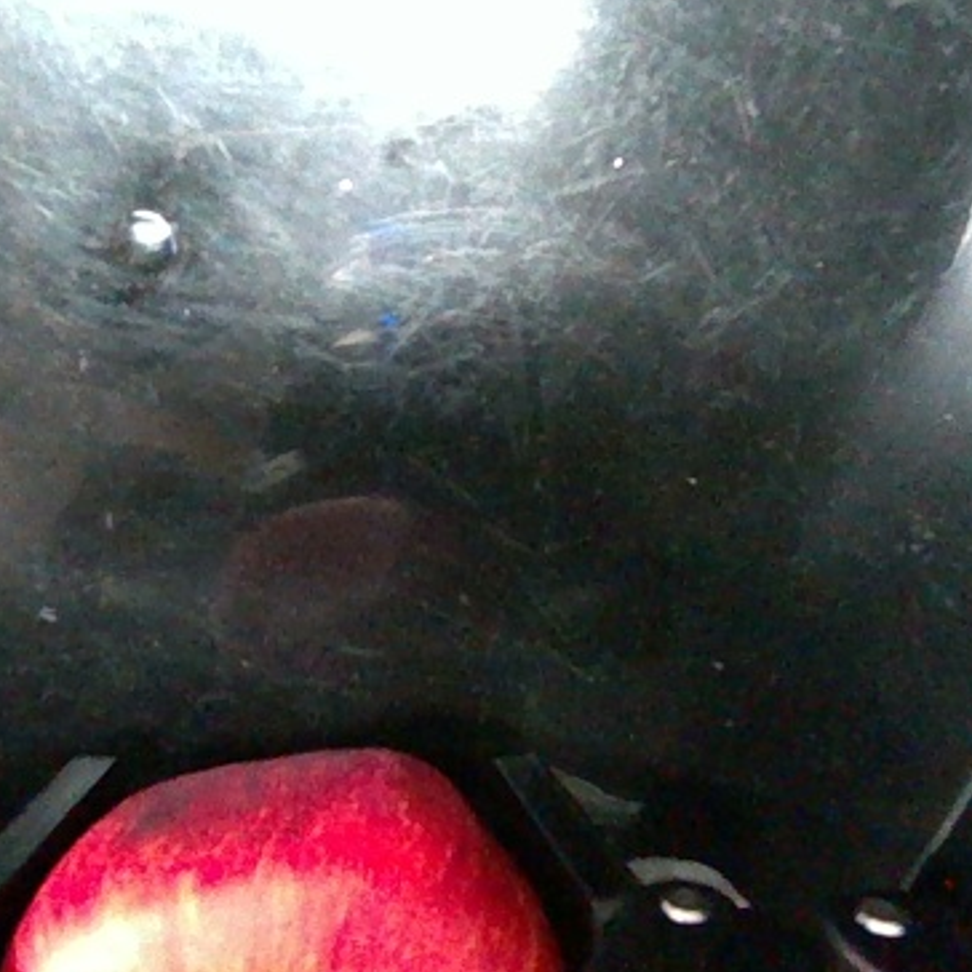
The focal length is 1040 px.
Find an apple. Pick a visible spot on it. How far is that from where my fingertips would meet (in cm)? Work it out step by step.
Where the fingertips would meet: at (311, 795), depth ≈ 16.4 cm
Apple: at (311, 893), depth ≈ 11.0 cm
Ahead = object depth - fingertip depth = 11.0 - 16.4 = -5.4 cm
Right of the fingertips ≈ 0.3 cm
Down from the fingertips ≈ -1.0 cm
Total distance = √(ahead² + right² + down²) = √((-5.4)² + 0.3² + (-1.0)²) = 5.5 cm
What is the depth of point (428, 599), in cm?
15.8
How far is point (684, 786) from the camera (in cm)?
16.3
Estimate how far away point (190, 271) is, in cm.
15.0
